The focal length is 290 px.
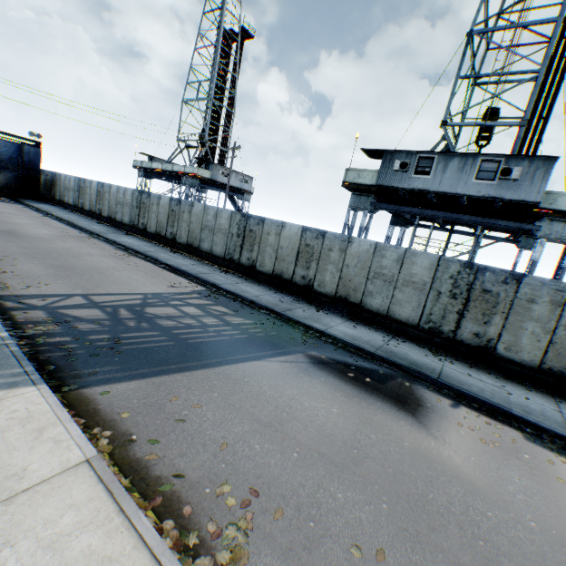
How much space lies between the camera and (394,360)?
29.7ft

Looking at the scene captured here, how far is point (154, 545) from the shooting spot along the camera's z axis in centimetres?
298

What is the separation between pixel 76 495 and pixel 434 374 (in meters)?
8.72

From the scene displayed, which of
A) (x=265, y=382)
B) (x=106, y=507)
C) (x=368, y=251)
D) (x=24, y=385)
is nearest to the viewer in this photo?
(x=106, y=507)

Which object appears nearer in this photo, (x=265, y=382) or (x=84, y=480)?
(x=84, y=480)

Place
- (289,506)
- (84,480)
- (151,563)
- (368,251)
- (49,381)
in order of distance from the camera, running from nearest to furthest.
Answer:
(151,563), (84,480), (289,506), (49,381), (368,251)

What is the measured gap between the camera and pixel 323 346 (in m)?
9.43

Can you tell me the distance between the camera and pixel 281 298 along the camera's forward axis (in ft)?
43.8

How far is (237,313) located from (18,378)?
654 centimetres

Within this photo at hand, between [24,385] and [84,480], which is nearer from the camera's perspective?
[84,480]

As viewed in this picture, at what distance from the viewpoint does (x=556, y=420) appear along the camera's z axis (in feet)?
24.6

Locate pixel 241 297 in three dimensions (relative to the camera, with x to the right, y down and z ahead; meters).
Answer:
(-1.78, 0.65, 12.51)

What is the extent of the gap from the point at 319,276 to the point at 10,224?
18.9 metres

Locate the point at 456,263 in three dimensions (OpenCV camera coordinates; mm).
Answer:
(6266, -703, 10482)

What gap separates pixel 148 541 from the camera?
301 cm

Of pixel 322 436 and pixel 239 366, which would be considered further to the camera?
pixel 239 366

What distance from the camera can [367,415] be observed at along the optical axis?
6283mm

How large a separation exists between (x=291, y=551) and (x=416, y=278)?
9933mm

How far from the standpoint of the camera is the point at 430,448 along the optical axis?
5680 millimetres

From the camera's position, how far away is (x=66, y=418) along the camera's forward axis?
14.0 ft

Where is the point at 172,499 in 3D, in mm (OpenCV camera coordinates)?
(-1386, 2721, 3672)

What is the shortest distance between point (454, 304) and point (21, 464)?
11855 mm

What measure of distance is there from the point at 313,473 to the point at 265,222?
12527 millimetres
